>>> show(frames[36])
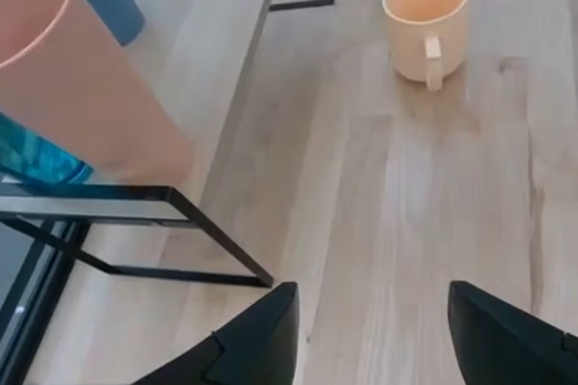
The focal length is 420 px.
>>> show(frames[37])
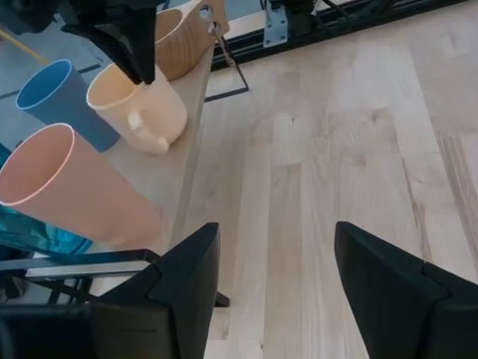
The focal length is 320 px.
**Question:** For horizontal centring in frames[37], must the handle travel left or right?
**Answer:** Right

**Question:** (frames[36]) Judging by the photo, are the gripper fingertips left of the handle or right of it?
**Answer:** Left

